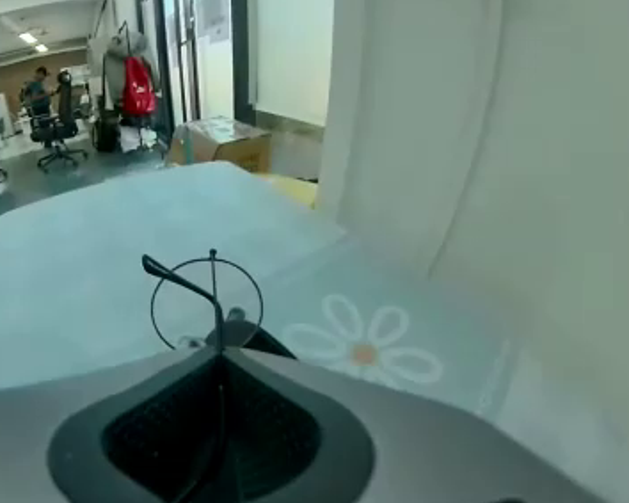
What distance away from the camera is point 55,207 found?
368 millimetres

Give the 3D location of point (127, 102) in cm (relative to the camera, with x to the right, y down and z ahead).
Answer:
(-171.9, -144.0, 188.0)

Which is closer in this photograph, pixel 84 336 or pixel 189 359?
pixel 189 359

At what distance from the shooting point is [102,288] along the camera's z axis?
0.26 m

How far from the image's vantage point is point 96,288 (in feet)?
0.84

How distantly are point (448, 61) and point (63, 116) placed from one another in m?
3.53

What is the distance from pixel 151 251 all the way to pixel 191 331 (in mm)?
154

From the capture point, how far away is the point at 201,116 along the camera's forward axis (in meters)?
1.86

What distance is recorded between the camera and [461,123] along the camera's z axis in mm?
466

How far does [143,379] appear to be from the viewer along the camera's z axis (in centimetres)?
7.2

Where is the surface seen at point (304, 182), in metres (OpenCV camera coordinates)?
(-0.032, -0.276, 1.068)

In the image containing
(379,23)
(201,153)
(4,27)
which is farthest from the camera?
(4,27)

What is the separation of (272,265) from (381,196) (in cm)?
40.6

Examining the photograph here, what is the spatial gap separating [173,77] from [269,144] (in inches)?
72.78

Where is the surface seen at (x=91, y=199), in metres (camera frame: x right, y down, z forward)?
(-0.443, -0.097, 0.409)

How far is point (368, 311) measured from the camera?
31.4cm

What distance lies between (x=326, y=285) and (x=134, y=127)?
9.571 feet

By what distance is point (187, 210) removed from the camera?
1.407ft

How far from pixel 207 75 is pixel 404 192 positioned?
1.76 m

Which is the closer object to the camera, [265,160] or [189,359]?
[189,359]

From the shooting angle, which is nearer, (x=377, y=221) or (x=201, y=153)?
(x=377, y=221)

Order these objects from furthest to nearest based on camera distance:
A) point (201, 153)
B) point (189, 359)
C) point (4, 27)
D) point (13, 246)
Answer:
point (4, 27)
point (201, 153)
point (13, 246)
point (189, 359)

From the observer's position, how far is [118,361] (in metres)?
0.20
